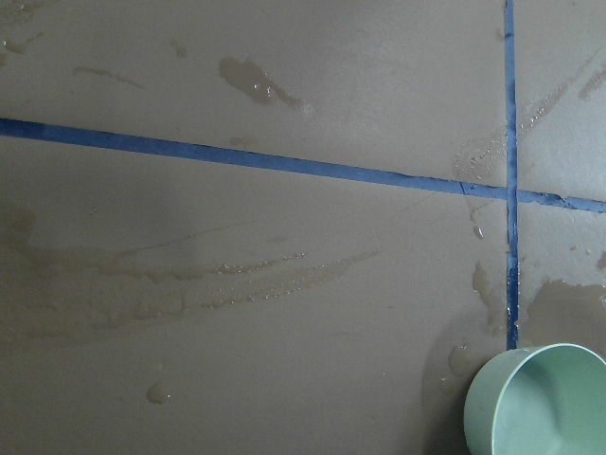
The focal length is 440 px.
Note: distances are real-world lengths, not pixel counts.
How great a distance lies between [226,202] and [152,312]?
0.081 metres

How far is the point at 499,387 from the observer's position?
0.946 feet

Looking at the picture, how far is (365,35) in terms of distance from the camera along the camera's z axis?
32.8 cm

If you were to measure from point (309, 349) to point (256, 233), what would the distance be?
84 millimetres

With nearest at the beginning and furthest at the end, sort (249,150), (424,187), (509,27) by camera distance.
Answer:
1. (249,150)
2. (424,187)
3. (509,27)

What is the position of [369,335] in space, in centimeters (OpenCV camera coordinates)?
(4.6, 7.3, 30.7)

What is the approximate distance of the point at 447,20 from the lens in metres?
0.352

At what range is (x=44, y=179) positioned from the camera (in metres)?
0.254

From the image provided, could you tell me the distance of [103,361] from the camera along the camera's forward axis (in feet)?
0.836

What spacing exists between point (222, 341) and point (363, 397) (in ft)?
0.344

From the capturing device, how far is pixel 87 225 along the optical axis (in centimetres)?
25.9

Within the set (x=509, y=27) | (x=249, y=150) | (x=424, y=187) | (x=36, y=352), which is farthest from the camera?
(x=509, y=27)

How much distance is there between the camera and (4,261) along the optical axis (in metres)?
0.245

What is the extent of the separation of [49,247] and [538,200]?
1.175 ft

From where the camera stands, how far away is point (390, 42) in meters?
0.334

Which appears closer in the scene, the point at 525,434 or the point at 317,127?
the point at 317,127

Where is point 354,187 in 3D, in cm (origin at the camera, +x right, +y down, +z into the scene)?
(3.6, -3.1, 31.4)

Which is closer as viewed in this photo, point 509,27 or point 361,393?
point 361,393

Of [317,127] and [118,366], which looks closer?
[118,366]

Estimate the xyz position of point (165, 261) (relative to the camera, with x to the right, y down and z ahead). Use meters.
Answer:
(-0.085, 0.019, 0.270)

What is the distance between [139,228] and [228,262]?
58 mm

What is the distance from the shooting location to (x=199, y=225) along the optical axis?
279 mm

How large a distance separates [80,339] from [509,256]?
310 mm
